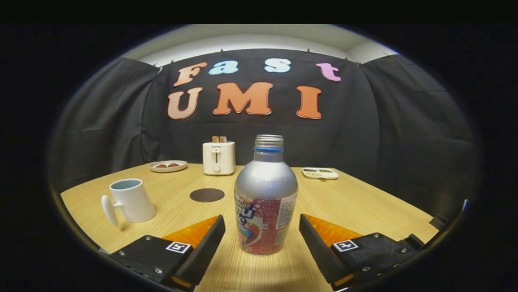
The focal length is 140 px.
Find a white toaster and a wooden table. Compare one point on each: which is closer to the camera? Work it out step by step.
White toaster: pixel (219, 157), depth ≈ 62.6 cm
Wooden table: pixel (361, 206), depth ≈ 31.0 cm
Comparison: 31.0 < 62.6
Closer to the camera: wooden table
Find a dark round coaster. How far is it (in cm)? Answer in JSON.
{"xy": [206, 195], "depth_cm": 39.6}
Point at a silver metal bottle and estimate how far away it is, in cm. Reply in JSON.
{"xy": [265, 197], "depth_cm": 13.7}
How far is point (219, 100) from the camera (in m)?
0.86
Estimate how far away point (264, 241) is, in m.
0.16
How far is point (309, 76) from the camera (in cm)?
75.6
